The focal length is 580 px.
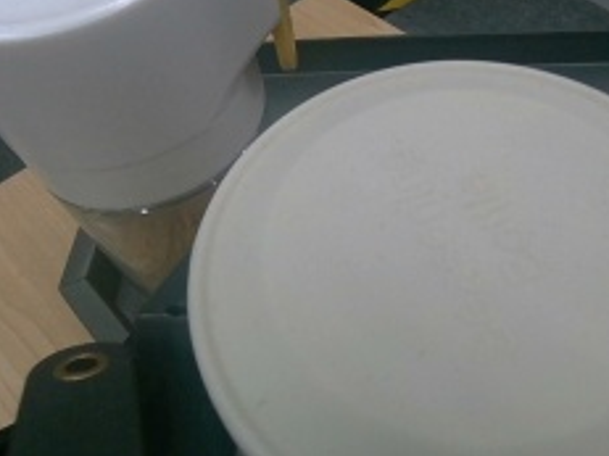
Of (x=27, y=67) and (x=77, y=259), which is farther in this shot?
(x=77, y=259)

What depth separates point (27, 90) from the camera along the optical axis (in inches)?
4.09

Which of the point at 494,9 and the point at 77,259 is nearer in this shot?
the point at 77,259

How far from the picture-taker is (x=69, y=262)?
0.204 m

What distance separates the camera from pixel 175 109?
11.4 cm

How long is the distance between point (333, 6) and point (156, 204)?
40.3cm

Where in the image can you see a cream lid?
[483,293]

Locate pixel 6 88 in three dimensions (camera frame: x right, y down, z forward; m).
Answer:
(-0.050, -0.024, 0.104)

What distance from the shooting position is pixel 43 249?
0.392 meters

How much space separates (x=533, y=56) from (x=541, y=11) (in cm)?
147.3

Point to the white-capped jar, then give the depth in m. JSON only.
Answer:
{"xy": [90, 43], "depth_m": 0.098}

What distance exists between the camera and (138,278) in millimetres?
174

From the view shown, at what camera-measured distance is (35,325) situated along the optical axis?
0.359m

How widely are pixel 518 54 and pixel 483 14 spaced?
1428 mm

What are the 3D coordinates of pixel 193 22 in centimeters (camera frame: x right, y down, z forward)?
(-1.9, -3.7, 10.5)

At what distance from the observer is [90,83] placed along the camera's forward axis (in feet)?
0.338

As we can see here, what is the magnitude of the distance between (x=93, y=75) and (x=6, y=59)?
0.041 ft

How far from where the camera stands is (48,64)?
0.099 m

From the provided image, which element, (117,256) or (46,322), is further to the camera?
(46,322)
